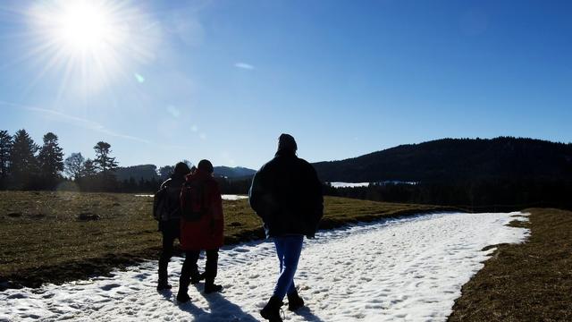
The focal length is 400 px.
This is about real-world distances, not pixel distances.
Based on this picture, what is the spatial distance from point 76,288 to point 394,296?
7365mm

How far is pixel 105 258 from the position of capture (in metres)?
12.5

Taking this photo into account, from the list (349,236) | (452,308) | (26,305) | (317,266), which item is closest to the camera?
(452,308)

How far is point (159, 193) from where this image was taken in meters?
9.52

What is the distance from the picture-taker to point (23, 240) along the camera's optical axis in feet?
59.2

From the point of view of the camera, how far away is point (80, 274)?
10.8m

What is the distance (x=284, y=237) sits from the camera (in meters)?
6.63

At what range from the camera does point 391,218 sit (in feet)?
111

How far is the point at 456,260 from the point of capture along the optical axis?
11711 millimetres

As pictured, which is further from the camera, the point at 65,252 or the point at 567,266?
the point at 65,252

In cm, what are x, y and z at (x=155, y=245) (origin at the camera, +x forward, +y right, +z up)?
(1532, -503, -324)

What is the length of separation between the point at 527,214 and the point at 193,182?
3473cm

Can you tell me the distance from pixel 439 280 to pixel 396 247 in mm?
6738

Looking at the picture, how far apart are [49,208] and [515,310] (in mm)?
37778

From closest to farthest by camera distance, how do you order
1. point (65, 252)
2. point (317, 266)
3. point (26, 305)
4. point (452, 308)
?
point (452, 308), point (26, 305), point (317, 266), point (65, 252)

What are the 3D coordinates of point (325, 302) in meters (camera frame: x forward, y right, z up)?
(7.80, 0.78, -2.77)

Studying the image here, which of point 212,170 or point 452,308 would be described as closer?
point 452,308

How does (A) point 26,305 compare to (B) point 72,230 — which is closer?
(A) point 26,305

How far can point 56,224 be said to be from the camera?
25.5 meters

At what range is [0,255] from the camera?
14.1 m

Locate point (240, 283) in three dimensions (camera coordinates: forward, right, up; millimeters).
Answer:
(9875, -1117, -3041)

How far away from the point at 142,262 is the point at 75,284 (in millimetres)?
3172

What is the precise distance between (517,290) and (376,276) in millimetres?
3537
